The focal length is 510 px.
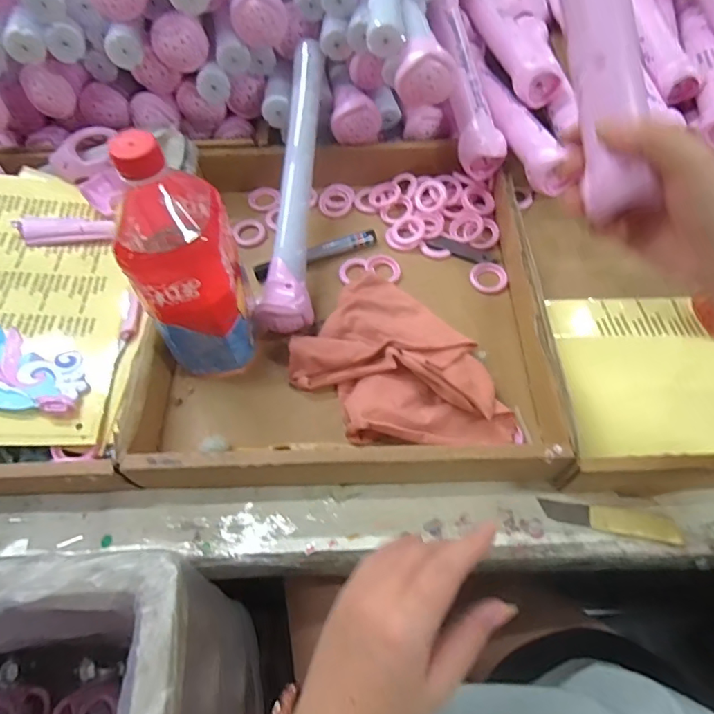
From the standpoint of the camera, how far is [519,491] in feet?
1.383

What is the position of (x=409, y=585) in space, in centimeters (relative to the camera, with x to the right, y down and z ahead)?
(2.7, 11.8, 26.5)

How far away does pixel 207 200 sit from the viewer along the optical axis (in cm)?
37.1

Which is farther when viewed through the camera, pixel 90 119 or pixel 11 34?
pixel 90 119

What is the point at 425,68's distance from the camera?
446 mm

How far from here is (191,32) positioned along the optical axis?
20.33 inches

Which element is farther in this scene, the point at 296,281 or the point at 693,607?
the point at 693,607

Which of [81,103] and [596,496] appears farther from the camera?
[81,103]

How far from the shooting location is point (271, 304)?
0.464 m

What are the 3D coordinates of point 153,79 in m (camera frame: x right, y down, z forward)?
(-0.223, -0.304, 0.560)

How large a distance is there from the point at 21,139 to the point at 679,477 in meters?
0.777

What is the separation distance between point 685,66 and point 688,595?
89.3cm

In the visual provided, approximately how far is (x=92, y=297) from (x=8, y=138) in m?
0.276

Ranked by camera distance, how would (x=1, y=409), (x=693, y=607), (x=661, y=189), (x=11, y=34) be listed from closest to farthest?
(x=661, y=189) → (x=1, y=409) → (x=11, y=34) → (x=693, y=607)

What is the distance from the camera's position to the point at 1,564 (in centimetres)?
37.5

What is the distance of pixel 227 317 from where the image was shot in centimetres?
42.1

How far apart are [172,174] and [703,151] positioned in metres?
0.321

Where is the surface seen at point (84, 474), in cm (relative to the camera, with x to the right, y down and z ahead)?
(-20.4, 8.8, 38.2)

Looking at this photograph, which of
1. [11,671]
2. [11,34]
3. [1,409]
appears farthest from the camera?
[11,671]

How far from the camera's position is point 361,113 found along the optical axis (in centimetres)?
54.6

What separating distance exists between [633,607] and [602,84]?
3.409 feet

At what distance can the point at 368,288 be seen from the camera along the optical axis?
50.2 centimetres

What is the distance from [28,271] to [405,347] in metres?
0.371
